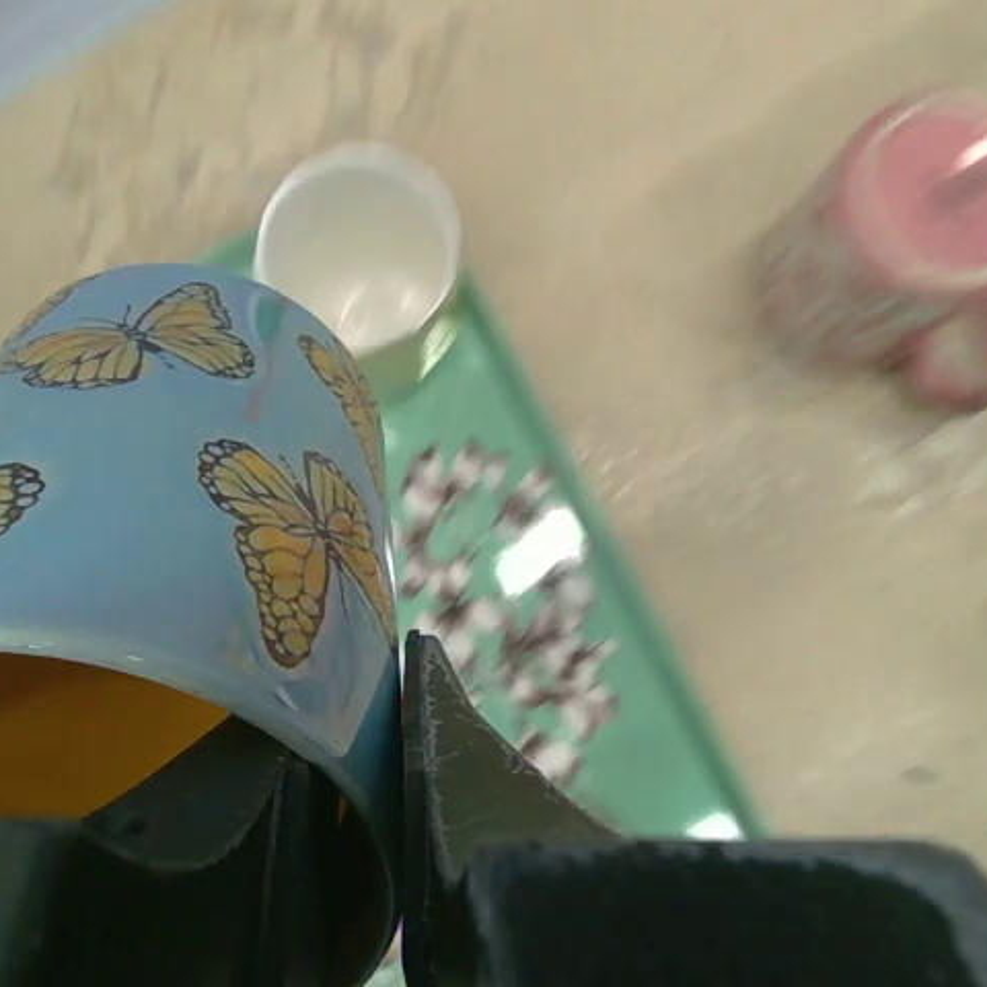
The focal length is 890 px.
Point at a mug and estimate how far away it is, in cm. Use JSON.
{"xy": [905, 247], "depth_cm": 33.4}
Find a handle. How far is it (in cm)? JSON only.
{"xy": [942, 385], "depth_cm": 42.0}
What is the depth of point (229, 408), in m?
0.117
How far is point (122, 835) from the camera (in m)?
0.067
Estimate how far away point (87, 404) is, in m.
0.109
